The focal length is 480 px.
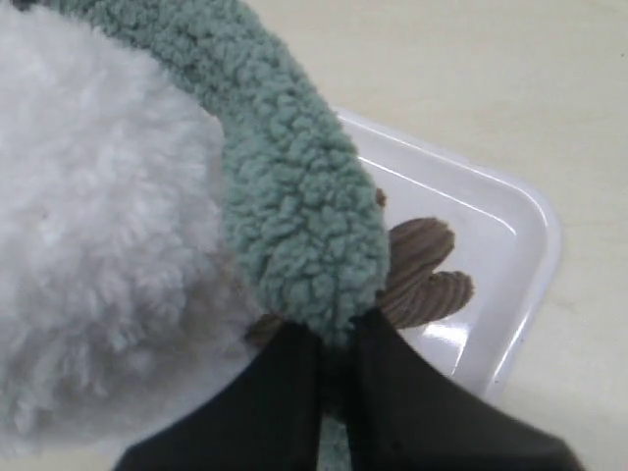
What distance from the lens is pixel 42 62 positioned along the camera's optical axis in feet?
0.35

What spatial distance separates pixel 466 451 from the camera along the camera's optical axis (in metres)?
0.05

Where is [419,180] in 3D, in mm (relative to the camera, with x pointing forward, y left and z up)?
(250, -55, 20)

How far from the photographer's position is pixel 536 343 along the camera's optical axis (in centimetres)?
21.8

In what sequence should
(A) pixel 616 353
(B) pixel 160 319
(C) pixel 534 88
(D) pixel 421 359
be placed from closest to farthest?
1. (D) pixel 421 359
2. (B) pixel 160 319
3. (A) pixel 616 353
4. (C) pixel 534 88

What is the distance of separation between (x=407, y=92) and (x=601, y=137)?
0.10 metres

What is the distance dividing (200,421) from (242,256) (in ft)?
0.16

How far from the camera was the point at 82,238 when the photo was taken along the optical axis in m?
0.10

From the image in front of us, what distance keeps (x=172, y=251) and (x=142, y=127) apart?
0.100 feet

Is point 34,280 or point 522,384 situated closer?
point 34,280

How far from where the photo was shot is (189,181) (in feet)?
0.37

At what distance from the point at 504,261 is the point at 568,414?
2.73 inches

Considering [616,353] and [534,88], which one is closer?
[616,353]

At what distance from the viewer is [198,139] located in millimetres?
118

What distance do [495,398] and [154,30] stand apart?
0.20 m

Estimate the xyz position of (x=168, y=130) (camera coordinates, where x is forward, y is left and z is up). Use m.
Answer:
(0.115, 0.034, 0.021)

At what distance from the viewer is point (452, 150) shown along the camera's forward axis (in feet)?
0.82

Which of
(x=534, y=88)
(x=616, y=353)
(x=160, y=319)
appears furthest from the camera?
(x=534, y=88)

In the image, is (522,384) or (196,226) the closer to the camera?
(196,226)

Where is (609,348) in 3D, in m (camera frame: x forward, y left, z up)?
(0.212, -0.129, -0.057)

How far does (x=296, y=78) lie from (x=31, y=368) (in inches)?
3.29

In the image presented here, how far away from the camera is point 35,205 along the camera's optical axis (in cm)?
9.9

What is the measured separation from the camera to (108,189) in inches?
4.13
